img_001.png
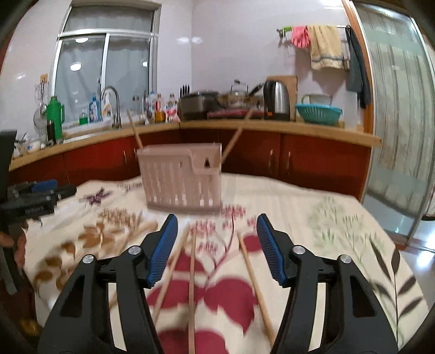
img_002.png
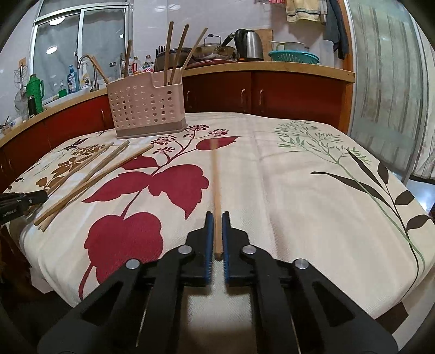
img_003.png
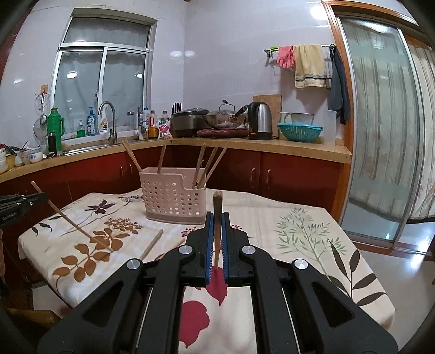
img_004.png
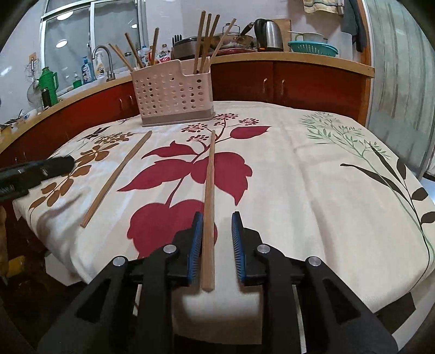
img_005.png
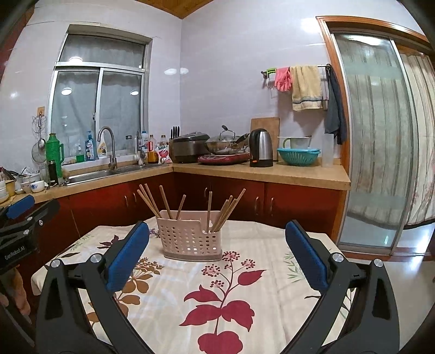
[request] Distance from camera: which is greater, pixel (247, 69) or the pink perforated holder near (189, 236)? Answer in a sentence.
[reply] Of pixel (247, 69) and the pink perforated holder near (189, 236), the camera is farther from pixel (247, 69).
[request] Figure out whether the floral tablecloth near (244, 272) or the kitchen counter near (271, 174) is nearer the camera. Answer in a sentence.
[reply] Of the floral tablecloth near (244, 272) and the kitchen counter near (271, 174), the one nearer the lens is the floral tablecloth.
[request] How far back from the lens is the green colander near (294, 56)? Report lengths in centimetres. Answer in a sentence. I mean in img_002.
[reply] The distance from the camera to the green colander near (294, 56) is 64.6cm.
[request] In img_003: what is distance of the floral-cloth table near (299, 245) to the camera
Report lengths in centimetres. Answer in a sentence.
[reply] The floral-cloth table near (299, 245) sits 33.8cm from the camera.
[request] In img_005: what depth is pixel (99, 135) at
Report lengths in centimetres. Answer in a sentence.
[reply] Pixel (99, 135) is at a depth of 100.7cm.
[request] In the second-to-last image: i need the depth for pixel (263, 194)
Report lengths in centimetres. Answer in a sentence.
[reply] Pixel (263, 194) is at a depth of 15.3cm.
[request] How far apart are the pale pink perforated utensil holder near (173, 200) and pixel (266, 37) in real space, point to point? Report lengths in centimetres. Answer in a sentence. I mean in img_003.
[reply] The pale pink perforated utensil holder near (173, 200) and pixel (266, 37) sit about 149.2cm from each other.
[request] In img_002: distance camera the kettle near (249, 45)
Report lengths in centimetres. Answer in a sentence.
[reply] In camera coordinates, the kettle near (249, 45) has a depth of 66.0cm.
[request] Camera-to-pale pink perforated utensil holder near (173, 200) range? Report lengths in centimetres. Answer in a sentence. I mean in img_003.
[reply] The camera sees the pale pink perforated utensil holder near (173, 200) at a depth of 43.4cm.
